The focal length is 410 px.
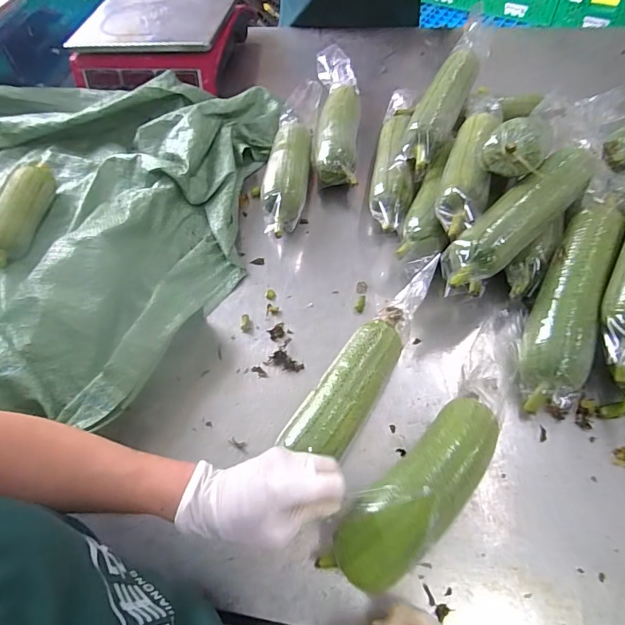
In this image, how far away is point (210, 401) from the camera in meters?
0.494

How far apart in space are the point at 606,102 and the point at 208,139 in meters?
0.660

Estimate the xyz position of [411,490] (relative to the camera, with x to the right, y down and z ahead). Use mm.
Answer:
(84, 150, 349)

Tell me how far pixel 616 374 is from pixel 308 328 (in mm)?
339

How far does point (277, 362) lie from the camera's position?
1.677 feet

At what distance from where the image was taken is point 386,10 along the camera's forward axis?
949mm

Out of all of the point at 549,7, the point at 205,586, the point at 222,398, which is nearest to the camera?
the point at 205,586

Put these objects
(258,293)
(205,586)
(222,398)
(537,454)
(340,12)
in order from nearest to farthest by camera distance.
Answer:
(205,586) < (537,454) < (222,398) < (258,293) < (340,12)

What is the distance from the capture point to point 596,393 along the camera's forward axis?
18.06 inches

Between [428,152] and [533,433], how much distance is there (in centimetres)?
38.2

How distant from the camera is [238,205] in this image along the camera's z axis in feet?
2.179

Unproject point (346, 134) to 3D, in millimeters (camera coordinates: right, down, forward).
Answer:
(54, -280, 653)

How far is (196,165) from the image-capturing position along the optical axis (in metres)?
0.657

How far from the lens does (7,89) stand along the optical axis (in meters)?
0.817

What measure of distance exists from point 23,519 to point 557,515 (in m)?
0.442

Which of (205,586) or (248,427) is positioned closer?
(205,586)

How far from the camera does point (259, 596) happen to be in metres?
0.384

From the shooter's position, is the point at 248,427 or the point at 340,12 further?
the point at 340,12

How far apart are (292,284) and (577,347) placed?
346mm

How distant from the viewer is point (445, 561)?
39.0 cm

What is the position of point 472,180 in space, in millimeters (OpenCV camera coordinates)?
(186, -155, 484)

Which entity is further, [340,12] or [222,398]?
[340,12]

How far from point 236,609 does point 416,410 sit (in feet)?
0.863
